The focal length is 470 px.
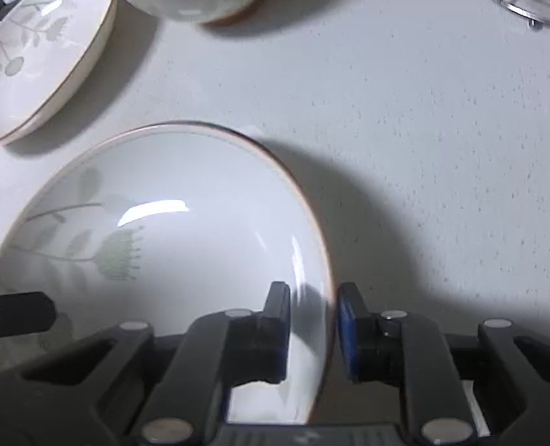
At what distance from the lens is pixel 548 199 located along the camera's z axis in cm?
18.1

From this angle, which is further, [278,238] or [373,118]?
[373,118]

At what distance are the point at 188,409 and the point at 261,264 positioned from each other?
4.69 inches

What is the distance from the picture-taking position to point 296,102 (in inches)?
9.78

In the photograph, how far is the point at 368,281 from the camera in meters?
0.201

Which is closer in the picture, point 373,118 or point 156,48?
point 373,118

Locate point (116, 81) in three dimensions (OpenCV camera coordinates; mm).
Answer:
(-114, -98, 314)

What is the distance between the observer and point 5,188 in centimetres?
32.5

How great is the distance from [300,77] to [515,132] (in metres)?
0.119

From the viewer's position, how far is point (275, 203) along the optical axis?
173 millimetres

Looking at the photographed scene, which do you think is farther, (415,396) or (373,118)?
(373,118)

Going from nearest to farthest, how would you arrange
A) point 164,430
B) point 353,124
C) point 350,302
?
point 164,430 < point 350,302 < point 353,124

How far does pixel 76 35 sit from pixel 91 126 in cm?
11.4

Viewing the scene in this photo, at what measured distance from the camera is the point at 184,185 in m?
0.202

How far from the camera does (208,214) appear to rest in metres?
0.200

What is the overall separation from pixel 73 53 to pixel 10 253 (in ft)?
0.707

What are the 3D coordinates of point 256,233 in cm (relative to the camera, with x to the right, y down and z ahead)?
(-0.7, 0.4, 18.5)

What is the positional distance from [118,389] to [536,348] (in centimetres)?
7.4

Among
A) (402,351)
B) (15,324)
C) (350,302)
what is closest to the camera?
(402,351)

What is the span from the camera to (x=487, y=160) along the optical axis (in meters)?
0.198

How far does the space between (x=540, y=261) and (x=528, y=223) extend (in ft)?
0.059

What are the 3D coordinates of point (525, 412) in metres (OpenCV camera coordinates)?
(0.035, 0.028, 0.057)

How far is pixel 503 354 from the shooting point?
7.6 cm
